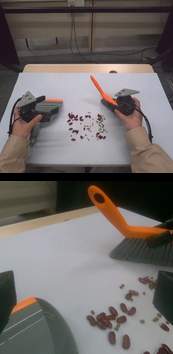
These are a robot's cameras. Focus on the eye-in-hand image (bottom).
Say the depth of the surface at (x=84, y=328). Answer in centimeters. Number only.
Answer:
20.5
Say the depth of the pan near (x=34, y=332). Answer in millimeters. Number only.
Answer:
183
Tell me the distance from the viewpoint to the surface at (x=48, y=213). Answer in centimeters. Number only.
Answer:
179.8
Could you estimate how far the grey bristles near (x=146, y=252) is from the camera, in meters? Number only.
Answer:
0.374
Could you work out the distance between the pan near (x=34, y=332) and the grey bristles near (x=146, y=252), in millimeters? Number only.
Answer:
298
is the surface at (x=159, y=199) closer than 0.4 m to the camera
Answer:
no
